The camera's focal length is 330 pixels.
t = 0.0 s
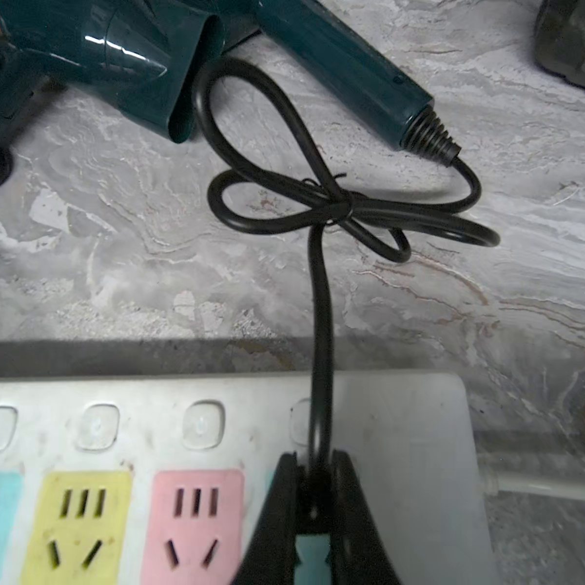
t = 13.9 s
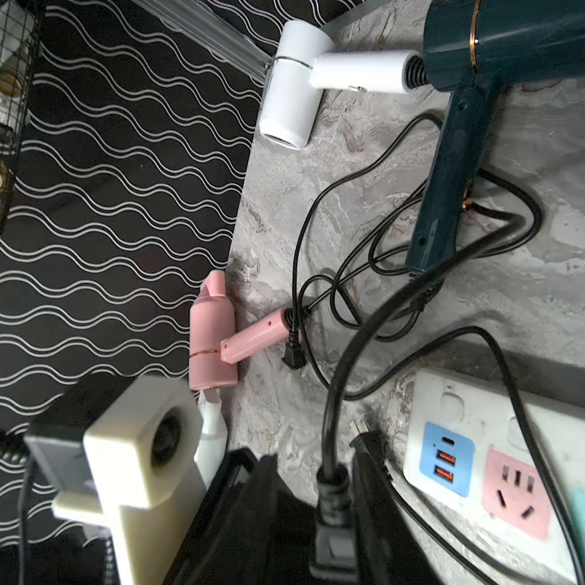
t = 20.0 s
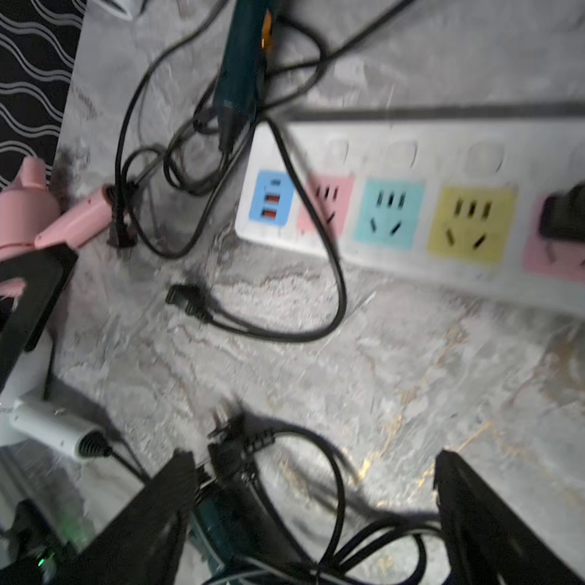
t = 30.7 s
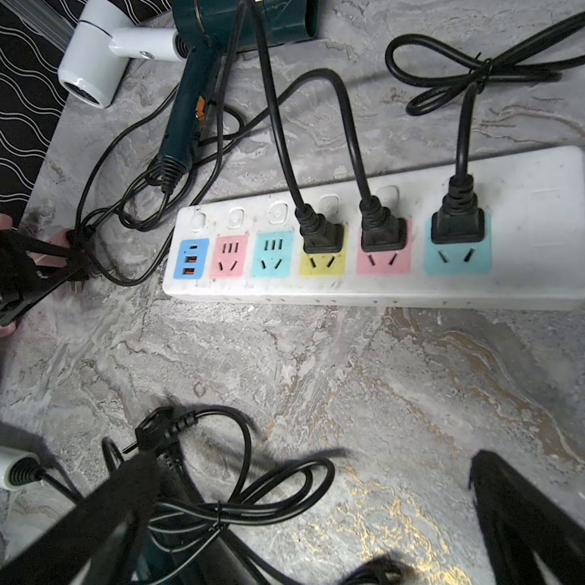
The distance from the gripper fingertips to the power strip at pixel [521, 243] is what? 0.146 m
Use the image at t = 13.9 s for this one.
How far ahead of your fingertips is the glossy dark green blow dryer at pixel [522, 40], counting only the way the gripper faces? 0.191 m
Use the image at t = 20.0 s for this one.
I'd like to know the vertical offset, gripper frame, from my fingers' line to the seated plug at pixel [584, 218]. Up by 0.052 m
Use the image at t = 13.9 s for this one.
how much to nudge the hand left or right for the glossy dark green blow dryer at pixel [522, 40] Right by 0.125 m
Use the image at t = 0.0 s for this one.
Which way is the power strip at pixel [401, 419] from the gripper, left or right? Right
